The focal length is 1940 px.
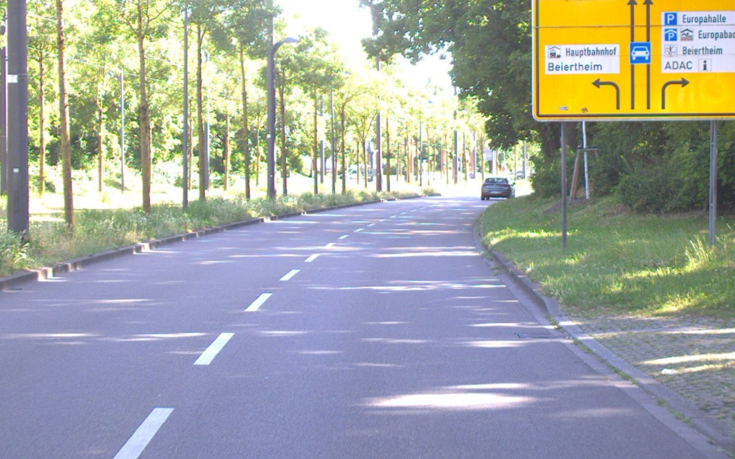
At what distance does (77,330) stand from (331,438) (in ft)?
25.4

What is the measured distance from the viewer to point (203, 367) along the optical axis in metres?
15.2

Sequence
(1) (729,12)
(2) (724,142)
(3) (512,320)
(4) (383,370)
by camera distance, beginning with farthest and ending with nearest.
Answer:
(2) (724,142) → (1) (729,12) → (3) (512,320) → (4) (383,370)

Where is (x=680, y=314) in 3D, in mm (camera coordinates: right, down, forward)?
(3314, 900, 20579)

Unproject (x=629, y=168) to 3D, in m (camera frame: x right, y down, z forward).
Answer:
(6.15, -1.41, 45.53)

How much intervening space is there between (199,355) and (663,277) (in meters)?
8.47

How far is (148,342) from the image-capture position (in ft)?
56.9

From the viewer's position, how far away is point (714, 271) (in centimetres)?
2396

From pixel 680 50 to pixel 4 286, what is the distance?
12.7 meters

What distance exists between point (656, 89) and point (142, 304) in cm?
1220

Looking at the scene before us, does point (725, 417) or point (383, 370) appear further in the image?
point (383, 370)

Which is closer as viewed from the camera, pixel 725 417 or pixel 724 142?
pixel 725 417

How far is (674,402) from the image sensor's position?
1322 centimetres

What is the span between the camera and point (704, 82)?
1225 inches

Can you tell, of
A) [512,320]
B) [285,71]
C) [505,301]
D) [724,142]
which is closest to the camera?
[512,320]

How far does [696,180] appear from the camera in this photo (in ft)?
136

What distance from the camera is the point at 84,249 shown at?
3158 centimetres

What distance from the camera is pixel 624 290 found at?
72.6 ft

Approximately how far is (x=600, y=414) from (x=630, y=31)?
1946cm

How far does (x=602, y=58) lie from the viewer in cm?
3131

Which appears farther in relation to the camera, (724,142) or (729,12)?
(724,142)

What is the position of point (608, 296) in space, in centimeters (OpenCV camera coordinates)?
(274, 76, 2203)

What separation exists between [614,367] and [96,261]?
15564 mm
